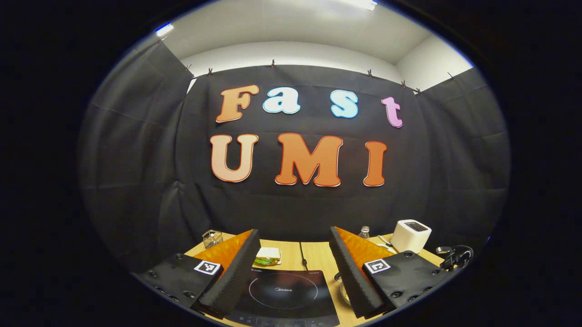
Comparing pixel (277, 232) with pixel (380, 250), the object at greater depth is pixel (277, 232).
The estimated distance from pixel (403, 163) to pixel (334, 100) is 25.1 inches.
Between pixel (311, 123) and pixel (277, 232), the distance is 29.4 inches.
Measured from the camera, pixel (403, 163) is 28.7 inches away.
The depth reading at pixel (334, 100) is 31.4 inches.
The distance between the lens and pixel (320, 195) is 29.8 inches.
